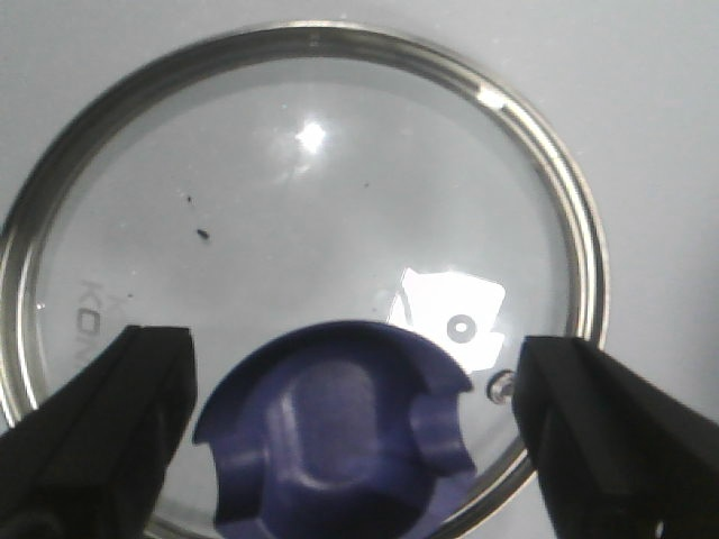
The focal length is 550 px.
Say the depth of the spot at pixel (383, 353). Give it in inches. 4.5 inches.
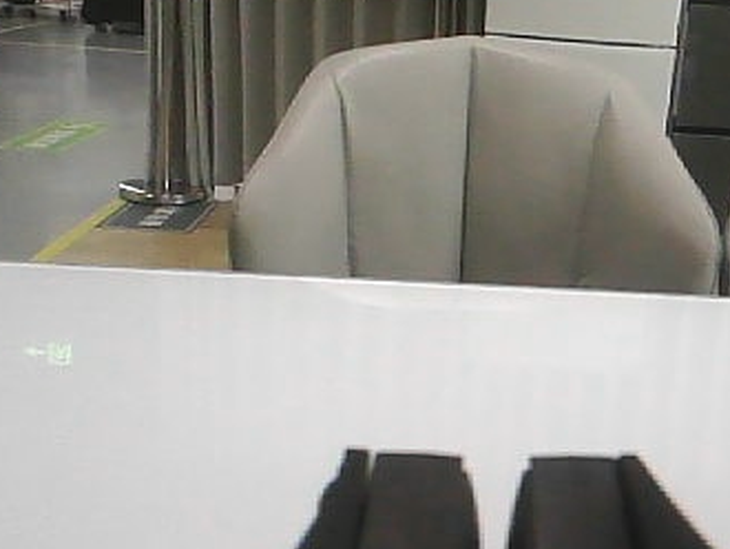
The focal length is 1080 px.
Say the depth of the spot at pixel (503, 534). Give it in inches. 20.2 inches.
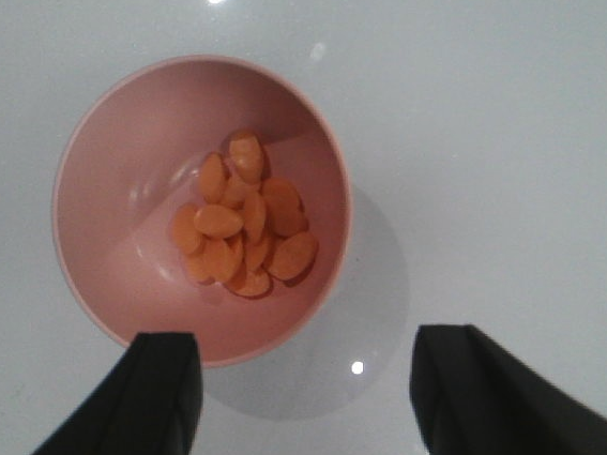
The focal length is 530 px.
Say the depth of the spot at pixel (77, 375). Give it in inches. 11.8 inches.
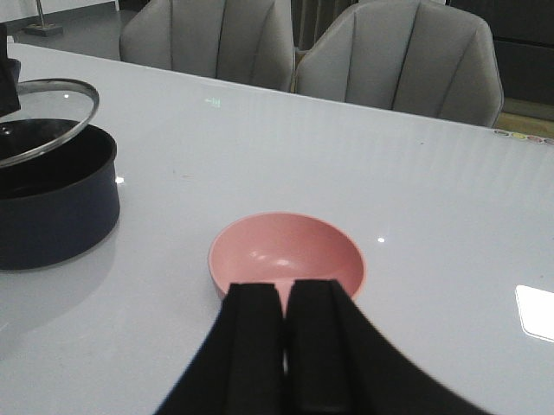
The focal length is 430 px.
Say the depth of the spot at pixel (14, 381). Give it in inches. 12.5 inches.
